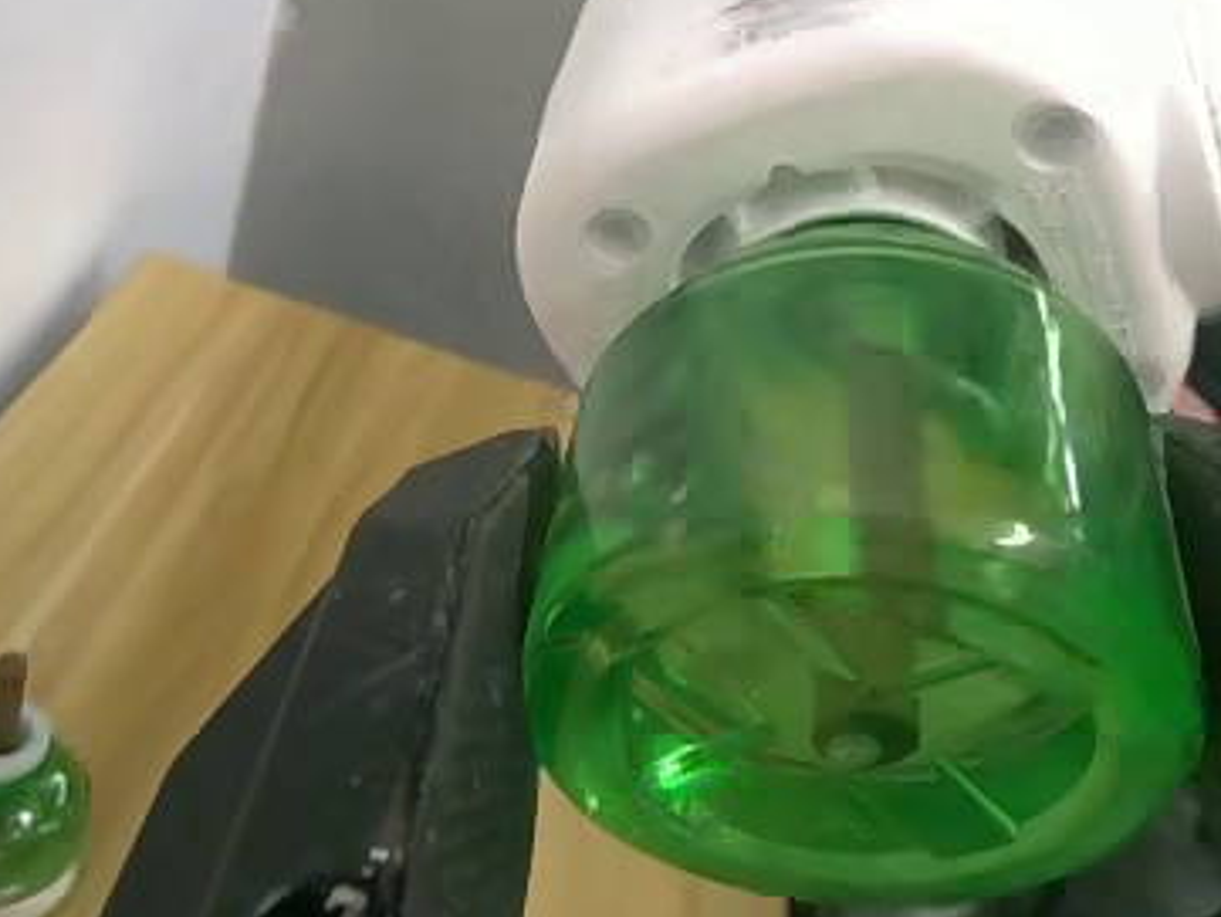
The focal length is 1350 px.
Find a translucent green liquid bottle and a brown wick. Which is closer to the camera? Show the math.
Translucent green liquid bottle: pixel (857, 651), depth ≈ 8.0 cm
Brown wick: pixel (8, 678), depth ≈ 32.3 cm
Depths: 8.0 < 32.3
Answer: translucent green liquid bottle
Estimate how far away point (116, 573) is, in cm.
40.9
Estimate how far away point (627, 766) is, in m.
0.09
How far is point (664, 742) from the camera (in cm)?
8.8
